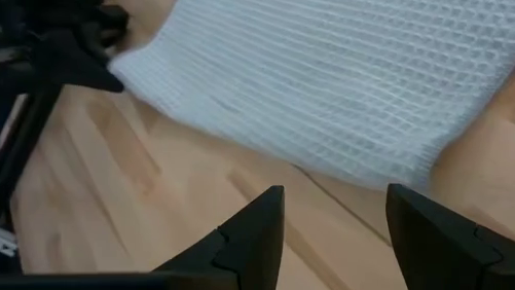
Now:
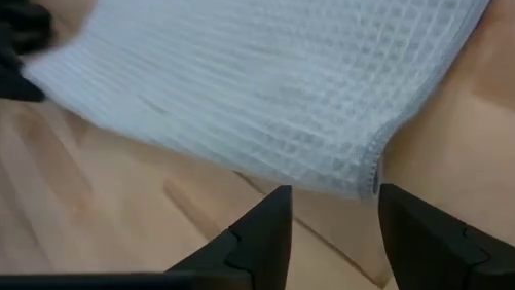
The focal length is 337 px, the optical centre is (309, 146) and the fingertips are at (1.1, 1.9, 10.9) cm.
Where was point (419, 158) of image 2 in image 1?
[461, 168]
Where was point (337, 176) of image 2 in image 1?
[394, 177]
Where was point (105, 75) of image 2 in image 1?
[179, 74]
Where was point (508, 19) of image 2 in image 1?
out of view
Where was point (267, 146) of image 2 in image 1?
[332, 148]
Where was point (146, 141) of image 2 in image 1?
[216, 134]
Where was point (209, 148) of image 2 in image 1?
[277, 145]
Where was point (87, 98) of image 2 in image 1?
[163, 92]
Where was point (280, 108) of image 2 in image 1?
[343, 117]
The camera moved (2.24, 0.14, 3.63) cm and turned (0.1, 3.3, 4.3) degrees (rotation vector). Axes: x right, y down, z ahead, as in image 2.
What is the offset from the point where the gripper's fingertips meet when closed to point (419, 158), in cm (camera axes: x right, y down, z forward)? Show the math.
Same point in image 1: (461, 168)
Lens distortion: small
Corrected for the turn = (461, 168) rotated by (-0.1, -3.3, -4.3) degrees = (439, 158)
Parallax in x = 439 - 419 = 20 px
Pixels from centre = 439 - 309 = 130 px
Depth = (focal length × move right - pixels from centre × move ahead) / parallax = (337 × 2.24 - 130 × 3.63) / 20 = (754.88 - 471.9) / 20 = 282.98 / 20 = 14.1 cm
Right of the camera = (x - centre x) × depth / focal length = (419 - 309) × 14.1 / 337 = 4.6 cm
Down from the camera = (y - centre y) × depth / focal length = (158 - 146) × 14.1 / 337 = 0.5 cm
Offset = (right, down, depth) - fingertips = (4.6, 0.5, 14.1) - (1.1, 1.9, 10.9) = (3.5, -1.4, 3.2) cm
Between the fingers? no
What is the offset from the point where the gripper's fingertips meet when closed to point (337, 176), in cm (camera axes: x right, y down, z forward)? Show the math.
Same point in image 1: (394, 177)
Lens distortion: small
Corrected for the turn = (394, 177) rotated by (-0.1, -3.3, -4.3) degrees = (376, 172)
Parallax in x = 376 - 337 = 39 px
Pixels from centre = 376 - 309 = 67 px
Depth = (focal length × move right - pixels from centre × move ahead) / parallax = (337 × 2.24 - 67 × 3.63) / 39 = (754.88 - 243.21) / 39 = 511.67 / 39 = 13.1 cm
Right of the camera = (x - centre x) × depth / focal length = (337 - 309) × 13.1 / 337 = 1.1 cm
Down from the camera = (y - centre y) × depth / focal length = (176 - 146) × 13.1 / 337 = 1.2 cm
Offset = (right, down, depth) - fingertips = (1.1, 1.2, 13.1) - (1.1, 1.9, 10.9) = (0.0, -0.7, 2.2) cm
Between the fingers? no
